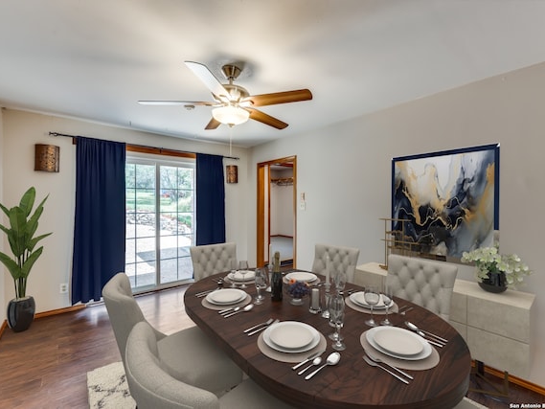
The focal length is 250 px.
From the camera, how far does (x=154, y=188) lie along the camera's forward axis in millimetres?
4258

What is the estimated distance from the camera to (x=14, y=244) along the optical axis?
2869mm

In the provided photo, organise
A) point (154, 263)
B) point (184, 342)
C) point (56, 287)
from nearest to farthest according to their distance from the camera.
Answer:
point (184, 342)
point (56, 287)
point (154, 263)

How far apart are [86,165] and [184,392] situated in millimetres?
3809

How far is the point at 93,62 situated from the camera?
208cm

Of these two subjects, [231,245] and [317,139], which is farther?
[317,139]

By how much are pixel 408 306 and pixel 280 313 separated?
2.63ft

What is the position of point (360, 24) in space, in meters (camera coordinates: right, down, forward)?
(0.55, -1.11, 1.54)

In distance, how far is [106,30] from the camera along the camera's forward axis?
1.68 metres

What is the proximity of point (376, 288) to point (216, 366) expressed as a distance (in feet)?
3.38

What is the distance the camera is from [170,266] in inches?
175

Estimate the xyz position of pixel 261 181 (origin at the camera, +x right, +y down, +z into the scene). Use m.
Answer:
(-0.21, -0.45, 5.01)

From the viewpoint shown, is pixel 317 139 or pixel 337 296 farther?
pixel 317 139

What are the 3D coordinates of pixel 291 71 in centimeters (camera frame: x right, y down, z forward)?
(17, -111, 212)

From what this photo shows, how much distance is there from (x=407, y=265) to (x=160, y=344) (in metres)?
1.88

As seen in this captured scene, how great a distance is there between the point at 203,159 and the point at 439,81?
3.61 m

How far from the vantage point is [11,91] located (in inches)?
106

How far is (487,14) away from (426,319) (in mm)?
1790

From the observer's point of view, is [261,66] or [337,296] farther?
[261,66]

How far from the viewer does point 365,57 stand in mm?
1892

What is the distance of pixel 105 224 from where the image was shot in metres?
3.68

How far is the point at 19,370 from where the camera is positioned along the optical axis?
2334mm

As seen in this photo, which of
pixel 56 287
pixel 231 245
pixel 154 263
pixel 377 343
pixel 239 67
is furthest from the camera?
pixel 154 263
